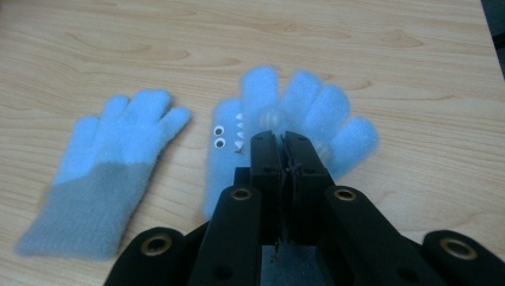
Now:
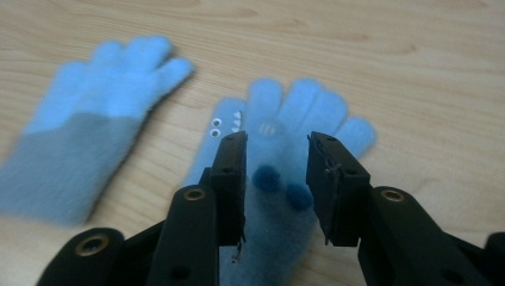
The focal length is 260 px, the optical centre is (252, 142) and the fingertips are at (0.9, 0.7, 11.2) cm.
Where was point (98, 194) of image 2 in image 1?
[124, 230]
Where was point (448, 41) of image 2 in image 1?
[396, 75]
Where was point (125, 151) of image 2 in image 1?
[142, 192]
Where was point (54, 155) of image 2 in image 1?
[84, 201]
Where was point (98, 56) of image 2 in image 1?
[108, 110]
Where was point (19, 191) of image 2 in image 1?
[62, 233]
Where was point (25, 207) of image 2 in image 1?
[69, 246]
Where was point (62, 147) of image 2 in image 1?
[91, 193]
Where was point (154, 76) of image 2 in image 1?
[159, 125]
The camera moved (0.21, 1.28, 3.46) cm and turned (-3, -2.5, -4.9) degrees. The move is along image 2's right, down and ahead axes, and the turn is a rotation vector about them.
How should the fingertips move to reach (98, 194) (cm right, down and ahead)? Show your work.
Match in image 1: (124, 230)
Lens distortion: small
Without the rotation = (124, 230) rotated by (3, 2.5, 4.9) degrees = (133, 203)
Parallax in x = 133 - 98 = 35 px
Pixels from centre = 133 - 252 = -119 px
Depth = (focal length * move right - pixels from centre * move ahead) / parallax = (260 * 0.21 - (-119) * 3.46) / 35 = (54.6 - (-411.74)) / 35 = 466.34 / 35 = 13.3 cm
Right of the camera = (x - centre x) * depth / focal length = (98 - 252) * 13.3 / 260 = -7.9 cm
Down from the camera = (y - centre y) * depth / focal length = (194 - 142) * 13.3 / 260 = 2.7 cm
Offset = (right, down, depth) - fingertips = (-7.9, 2.7, 13.3) - (0.9, 0.7, 11.2) = (-8.8, 2.0, 2.1) cm
Would the fingertips close on that exact spot? no
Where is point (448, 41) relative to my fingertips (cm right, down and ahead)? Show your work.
Match in image 1: (396, 75)
Lens distortion: small
Without the rotation = (396, 75) rotated by (3, 2.5, 4.9) degrees = (419, 72)
Parallax in y = 72 - 41 = 31 px
Pixels from centre = 72 - 142 = -70 px
Depth = (focal length * move down - pixels from centre * move ahead) / parallax = (260 * 1.28 - (-70) * 3.46) / 31 = (332.8 - (-242.2)) / 31 = 575 / 31 = 18.5 cm
Right of the camera: about 14.1 cm
Down from the camera: about -7.3 cm
Offset = (right, down, depth) - fingertips = (14.1, -7.3, 18.5) - (0.9, 0.7, 11.2) = (13.2, -8.0, 7.3) cm
Would the fingertips close on that exact spot? no
